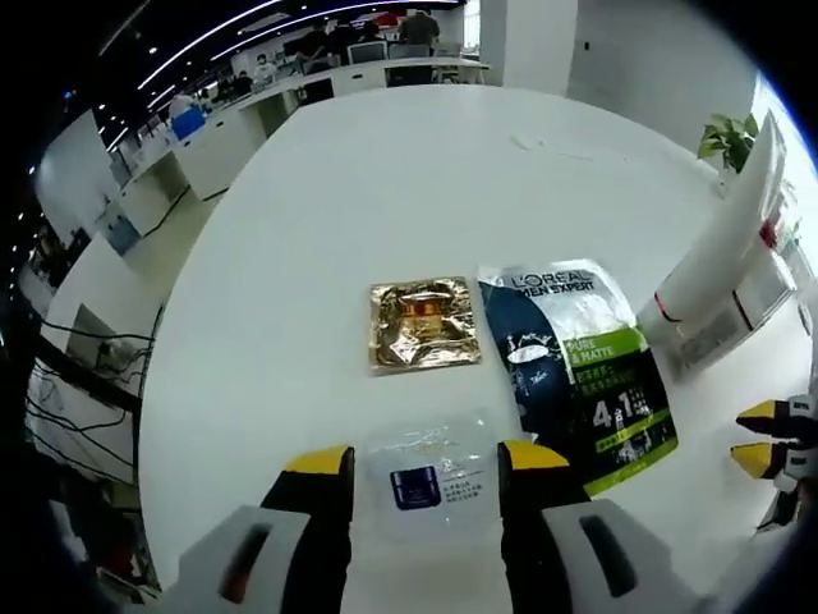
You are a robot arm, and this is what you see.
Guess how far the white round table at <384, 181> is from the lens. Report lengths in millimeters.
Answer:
Roughly 251 mm.
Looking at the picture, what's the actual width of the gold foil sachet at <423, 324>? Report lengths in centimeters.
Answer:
Roughly 6.2 cm.
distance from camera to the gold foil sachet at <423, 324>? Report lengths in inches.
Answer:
The gold foil sachet at <423, 324> sits about 6.4 in away.
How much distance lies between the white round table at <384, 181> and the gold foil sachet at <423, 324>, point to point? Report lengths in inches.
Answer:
Around 7.0 in.
